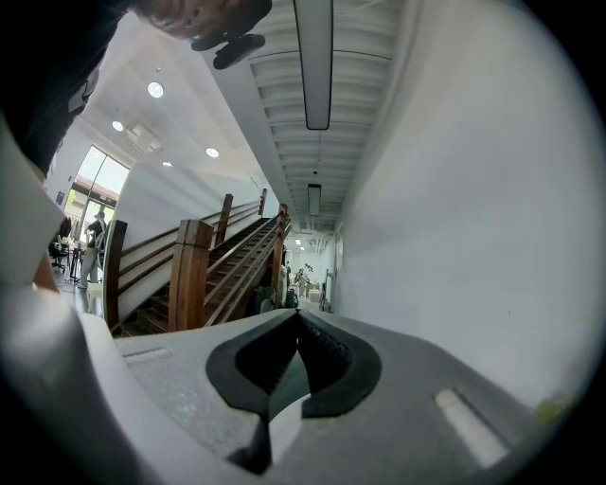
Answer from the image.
Query: distance camera the surface at [320, 254]
[metres] No need to be exact.
Result: 4.0 m.
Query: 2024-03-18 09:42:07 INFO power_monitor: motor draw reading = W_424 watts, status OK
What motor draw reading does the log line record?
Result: W_424 watts
Query: Is the surface at [325, 160] farther from the camera than the surface at [276, 142], or is it the other way around?
Result: The surface at [325, 160].
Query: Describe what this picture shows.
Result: A fisheye view from behind a dark gripper shows a bright indoor space with a plain white wall on the right, a staircase on the left and people in the background.
Query: How far back from the lens is the wooden staircase seen at [188, 276]? [metres] No need to be exact.
Result: 0.7 m.
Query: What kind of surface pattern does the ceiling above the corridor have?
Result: Parallel ridges
Query: Give me the direct distance from the surface at [228, 127] to the wooden staircase seen at [188, 276]. [metres] No need to be exact.
Result: 2.2 m.
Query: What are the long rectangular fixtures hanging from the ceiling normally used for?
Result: Lighting the space
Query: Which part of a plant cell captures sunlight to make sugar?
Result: The chloroplast captures sunlight to make sugar.
